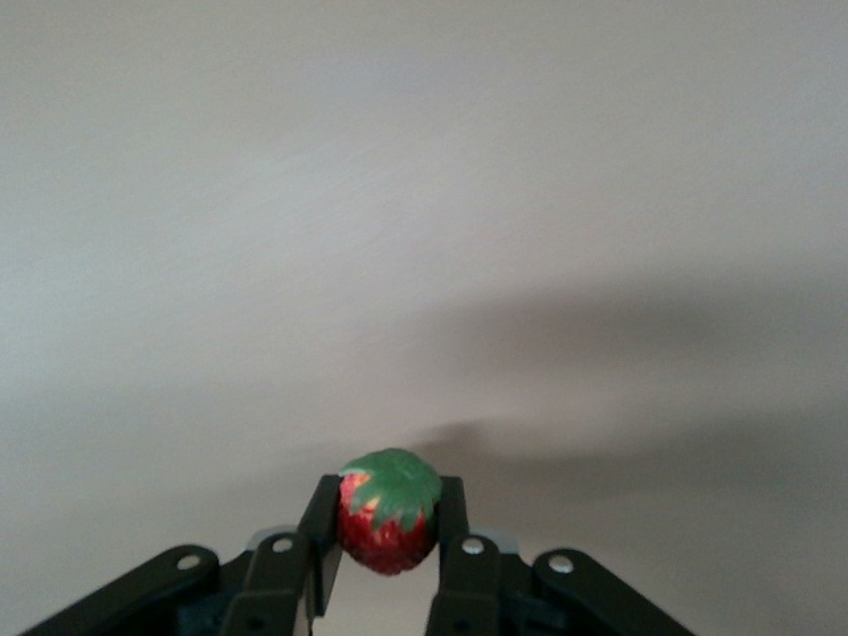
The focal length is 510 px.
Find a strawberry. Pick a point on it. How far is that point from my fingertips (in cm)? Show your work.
Where the fingertips would meet: at (393, 506), depth ≈ 16.4 cm
Strawberry: at (390, 489), depth ≈ 13.5 cm
Ahead = object depth − fingertip depth = 13.5 − 16.4 = -2.9 cm
Right of the fingertips ≈ 0.1 cm
Down from the fingertips ≈ -1.5 cm
Distance = √(ahead² + right² + down²) = √((-2.9)² + 0.1² + (-1.5)²) = 3.3 cm
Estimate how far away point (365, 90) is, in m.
0.180
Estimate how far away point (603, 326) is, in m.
0.177
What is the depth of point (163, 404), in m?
0.205
